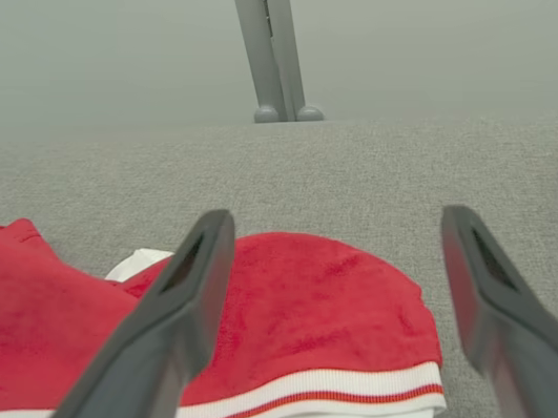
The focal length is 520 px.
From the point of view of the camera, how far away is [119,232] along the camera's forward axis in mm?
361

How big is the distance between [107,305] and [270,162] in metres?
0.21

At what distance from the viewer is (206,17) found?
74.1 centimetres

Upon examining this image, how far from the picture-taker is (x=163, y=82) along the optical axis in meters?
0.82

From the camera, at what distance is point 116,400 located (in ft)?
0.23

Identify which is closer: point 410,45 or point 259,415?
point 259,415

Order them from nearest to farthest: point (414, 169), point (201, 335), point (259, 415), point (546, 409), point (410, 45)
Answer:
point (546, 409)
point (201, 335)
point (259, 415)
point (414, 169)
point (410, 45)

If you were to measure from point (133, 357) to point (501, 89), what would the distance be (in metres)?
0.73

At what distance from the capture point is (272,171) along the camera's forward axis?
0.40 metres

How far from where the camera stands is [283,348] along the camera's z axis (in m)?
0.20

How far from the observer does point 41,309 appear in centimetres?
22.5

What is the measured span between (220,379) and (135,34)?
68.4 cm

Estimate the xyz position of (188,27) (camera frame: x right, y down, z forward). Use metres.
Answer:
(-0.130, -0.263, 0.755)

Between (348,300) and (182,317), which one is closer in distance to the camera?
(182,317)

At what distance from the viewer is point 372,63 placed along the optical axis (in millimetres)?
716

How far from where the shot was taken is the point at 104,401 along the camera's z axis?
70 millimetres

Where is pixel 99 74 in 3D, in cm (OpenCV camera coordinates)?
(-28.1, -21.2, 83.1)

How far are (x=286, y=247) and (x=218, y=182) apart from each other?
180mm

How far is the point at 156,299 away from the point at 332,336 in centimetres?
12.6

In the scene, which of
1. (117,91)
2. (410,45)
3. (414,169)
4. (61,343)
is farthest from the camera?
(117,91)

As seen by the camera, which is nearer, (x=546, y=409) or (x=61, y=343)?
(x=546, y=409)

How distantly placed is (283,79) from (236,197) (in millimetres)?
439

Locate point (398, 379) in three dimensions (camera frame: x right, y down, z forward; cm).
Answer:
(4.3, 6.1, 18.4)
